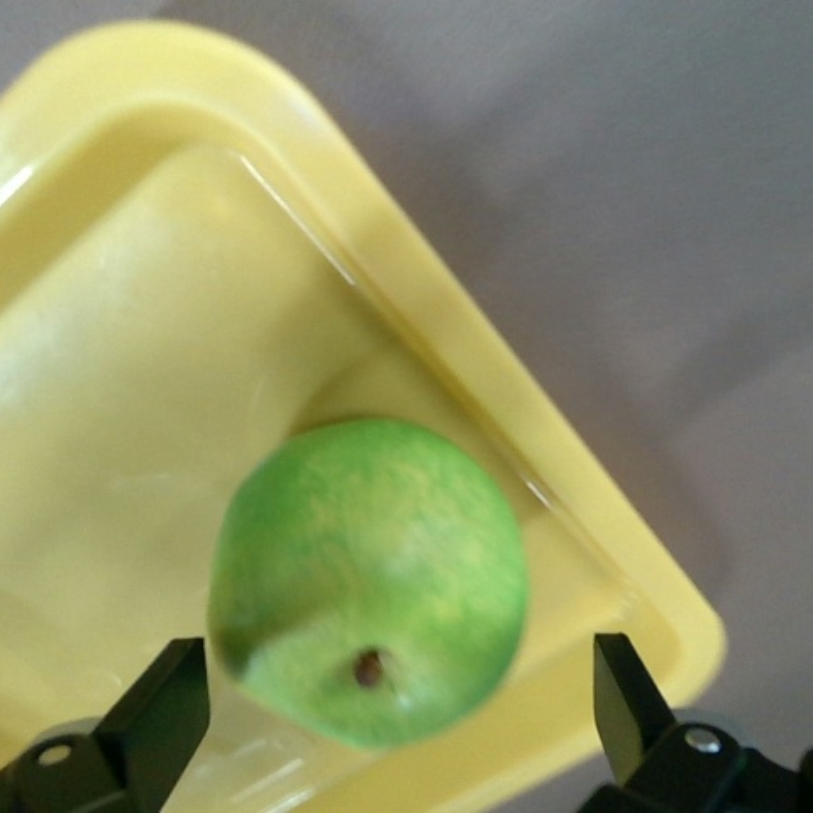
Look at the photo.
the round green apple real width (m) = 0.08
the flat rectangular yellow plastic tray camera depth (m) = 0.17
